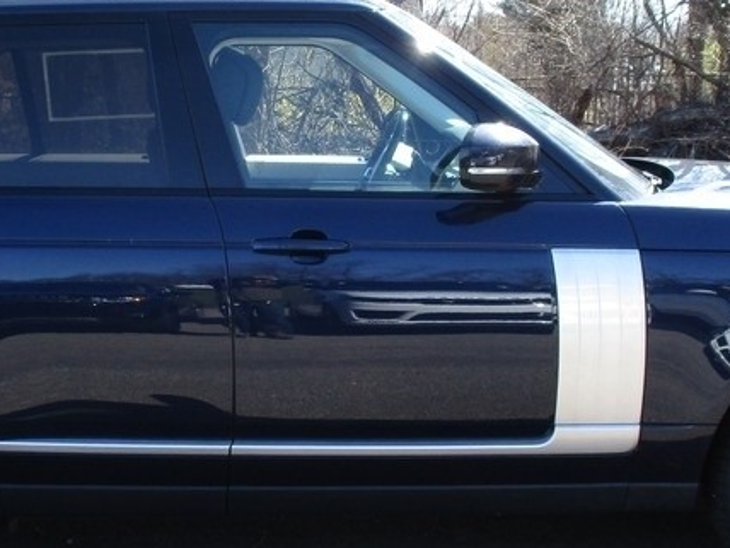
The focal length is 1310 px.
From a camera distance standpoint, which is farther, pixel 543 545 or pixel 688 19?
pixel 688 19

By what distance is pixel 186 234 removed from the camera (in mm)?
3764

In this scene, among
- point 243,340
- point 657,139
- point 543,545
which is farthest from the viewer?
point 657,139

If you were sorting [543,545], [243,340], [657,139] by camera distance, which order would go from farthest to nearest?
[657,139]
[543,545]
[243,340]

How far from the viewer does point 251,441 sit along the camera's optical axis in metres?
3.83

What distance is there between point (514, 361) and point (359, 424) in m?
0.48

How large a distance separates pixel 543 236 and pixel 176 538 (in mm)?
1761

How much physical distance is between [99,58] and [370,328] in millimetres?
1178

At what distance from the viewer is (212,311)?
3741mm

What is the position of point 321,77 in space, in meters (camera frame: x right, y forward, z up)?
(-0.14, 4.10, 0.61)

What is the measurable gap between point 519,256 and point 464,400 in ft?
1.44

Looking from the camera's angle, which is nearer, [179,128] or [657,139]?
[179,128]

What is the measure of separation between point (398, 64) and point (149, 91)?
0.75 metres

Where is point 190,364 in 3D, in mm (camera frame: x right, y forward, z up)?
(-505, 3762, -261)

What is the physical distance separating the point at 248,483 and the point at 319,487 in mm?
212

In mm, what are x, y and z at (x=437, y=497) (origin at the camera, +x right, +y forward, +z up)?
(212, 3889, -659)

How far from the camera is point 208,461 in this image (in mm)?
3836

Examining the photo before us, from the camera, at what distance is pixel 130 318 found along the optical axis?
3740 millimetres

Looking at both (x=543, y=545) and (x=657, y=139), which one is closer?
(x=543, y=545)

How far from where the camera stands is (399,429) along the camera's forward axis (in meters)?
3.83

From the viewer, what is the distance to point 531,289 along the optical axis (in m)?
3.78

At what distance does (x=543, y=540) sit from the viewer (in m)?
4.60

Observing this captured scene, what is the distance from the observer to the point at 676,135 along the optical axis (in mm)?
14561
